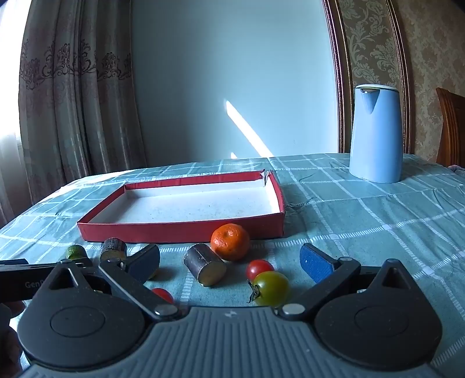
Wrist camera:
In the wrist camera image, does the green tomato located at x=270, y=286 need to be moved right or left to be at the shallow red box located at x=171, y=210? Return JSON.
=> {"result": "left"}
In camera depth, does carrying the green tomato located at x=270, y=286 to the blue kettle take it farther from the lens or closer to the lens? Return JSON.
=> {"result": "farther"}
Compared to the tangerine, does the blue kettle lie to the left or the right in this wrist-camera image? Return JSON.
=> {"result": "right"}
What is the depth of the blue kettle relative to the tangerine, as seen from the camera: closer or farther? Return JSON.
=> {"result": "farther"}
